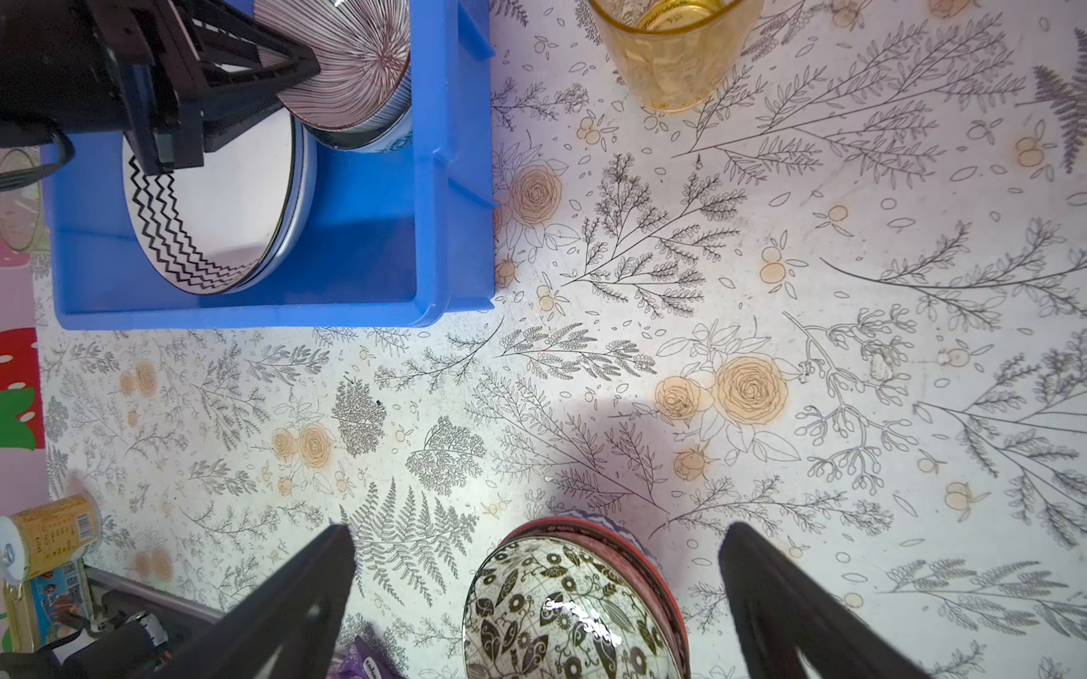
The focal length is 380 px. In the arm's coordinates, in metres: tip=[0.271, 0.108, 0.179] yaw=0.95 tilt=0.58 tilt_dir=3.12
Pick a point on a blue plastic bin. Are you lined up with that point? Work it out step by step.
Blue plastic bin: at (390, 260)
Spot straight below the gripper: (622, 411)
Gap right in the picture: about -0.181 m
Gap up in the picture: about 0.103 m
Picture right, in the arm's axes = (cos(yaw), sin(yaw)) = (cos(0.95), sin(0.95)) = (0.582, 0.813)
Picture up, in the arm's axes = (-sin(yaw), cos(yaw)) = (-0.813, 0.582)
Move = gap right * picture right + gap up * picture up = -0.181 * (0.582, 0.813) + 0.103 * (-0.813, 0.582) = (-0.189, -0.087) m
New position = tip + move = (0.271, 0.108) + (-0.189, -0.087) = (0.082, 0.021) m
Length of the move = sqrt((-0.189)^2 + (-0.087)^2) = 0.208 m
Lined up (within 0.02 m)? 0.208 >= 0.02, so no
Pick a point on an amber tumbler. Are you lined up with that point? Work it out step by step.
Amber tumbler: at (673, 43)
Spot straight below the gripper: (622, 411)
Gap right in the picture: about 0.033 m
Gap up in the picture: about 0.162 m
Picture right, in the arm's axes = (cos(yaw), sin(yaw)) = (cos(0.95), sin(0.95)) = (0.582, 0.813)
Picture up, in the arm's axes = (-sin(yaw), cos(yaw)) = (-0.813, 0.582)
Move = gap right * picture right + gap up * picture up = 0.033 * (0.582, 0.813) + 0.162 * (-0.813, 0.582) = (-0.112, 0.121) m
New position = tip + move = (0.271, 0.108) + (-0.112, 0.121) = (0.159, 0.229) m
Length of the move = sqrt((-0.112)^2 + 0.121^2) = 0.165 m
Lined up (within 0.02 m)? 0.165 >= 0.02, so no
